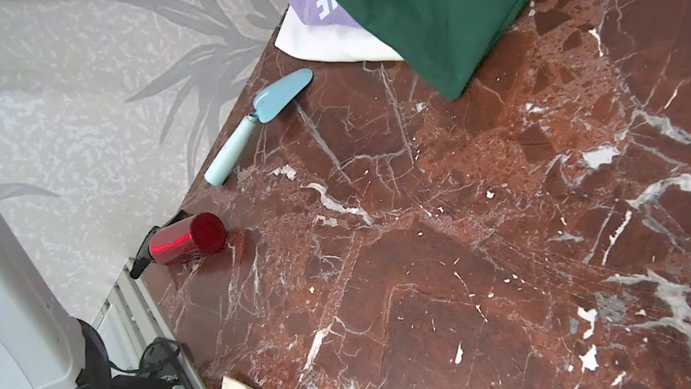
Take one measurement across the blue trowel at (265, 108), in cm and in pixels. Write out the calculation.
Actual size ≈ 18.8 cm
Edge pixels: (205, 179), (299, 69)
Size in the image = √((299 - 205)² + (179 - 69)²) = 145 px
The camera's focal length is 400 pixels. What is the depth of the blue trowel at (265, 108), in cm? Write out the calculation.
Depth = focal length · actual size / size in the image = 400 · 18.8 / 145 = 51.9 cm
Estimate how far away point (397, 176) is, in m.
0.374
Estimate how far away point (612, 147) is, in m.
0.268
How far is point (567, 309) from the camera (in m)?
0.250
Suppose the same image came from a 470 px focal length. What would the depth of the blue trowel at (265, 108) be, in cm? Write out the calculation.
Depth = focal length · actual size / size in the image = 470 · 18.8 / 145 = 60.9 cm
